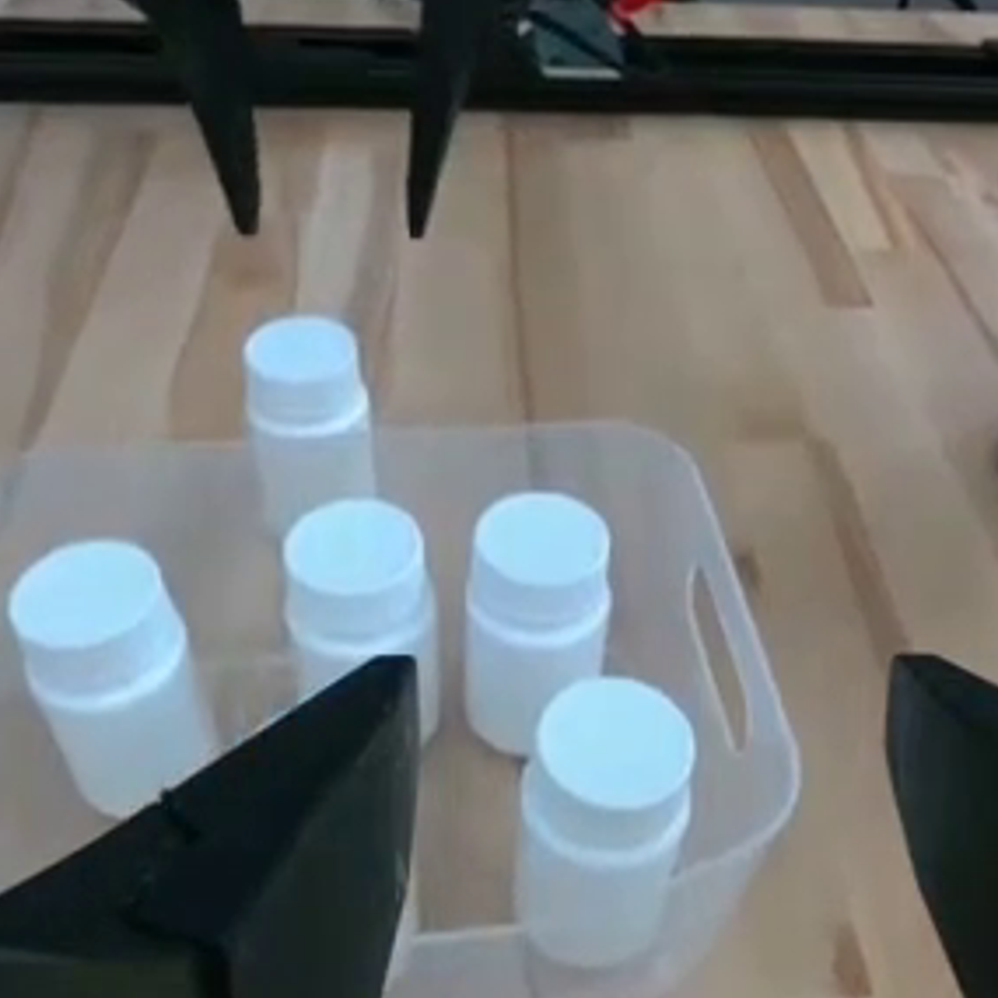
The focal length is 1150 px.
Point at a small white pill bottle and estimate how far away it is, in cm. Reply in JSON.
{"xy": [534, 646], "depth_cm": 29.6}
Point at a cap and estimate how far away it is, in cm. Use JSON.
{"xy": [99, 632], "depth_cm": 27.0}
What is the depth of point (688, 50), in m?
0.694
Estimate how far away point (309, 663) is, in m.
0.289
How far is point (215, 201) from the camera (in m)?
0.568
